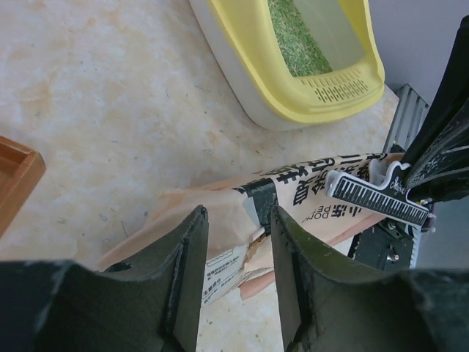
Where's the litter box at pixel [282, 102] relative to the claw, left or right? Right
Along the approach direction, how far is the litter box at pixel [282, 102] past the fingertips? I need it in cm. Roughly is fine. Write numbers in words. Twenty-two centimetres
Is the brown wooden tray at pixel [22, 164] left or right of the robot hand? Left
